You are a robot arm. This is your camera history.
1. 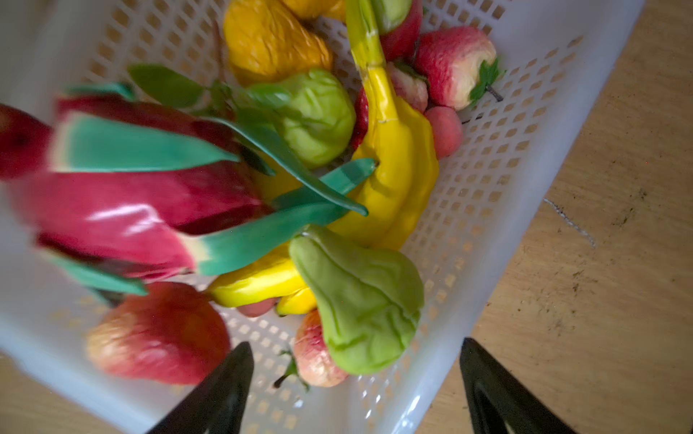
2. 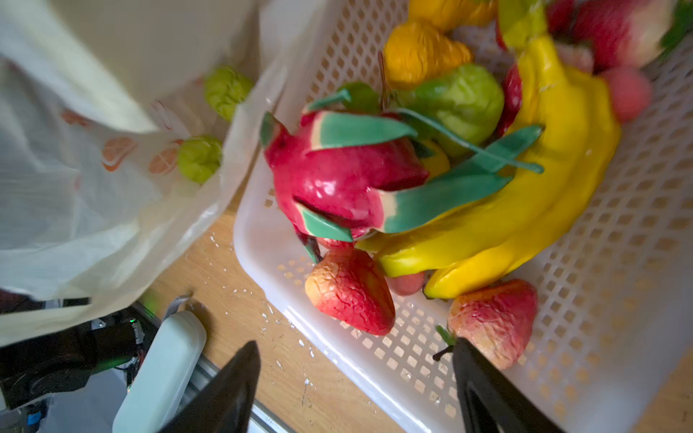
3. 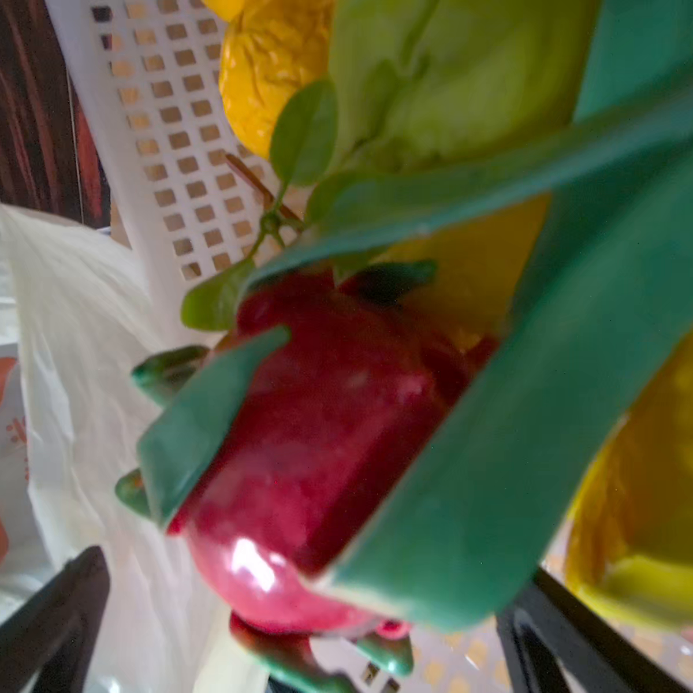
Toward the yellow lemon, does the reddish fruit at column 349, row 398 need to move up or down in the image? up
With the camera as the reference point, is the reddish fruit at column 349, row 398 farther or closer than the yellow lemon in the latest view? closer
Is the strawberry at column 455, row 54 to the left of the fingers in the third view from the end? No
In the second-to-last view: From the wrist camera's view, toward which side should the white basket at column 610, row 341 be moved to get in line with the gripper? left
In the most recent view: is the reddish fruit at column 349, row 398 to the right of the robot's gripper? Yes
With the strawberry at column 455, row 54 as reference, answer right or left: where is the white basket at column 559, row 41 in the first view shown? right
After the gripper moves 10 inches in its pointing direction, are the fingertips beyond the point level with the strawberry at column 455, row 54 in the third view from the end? Yes
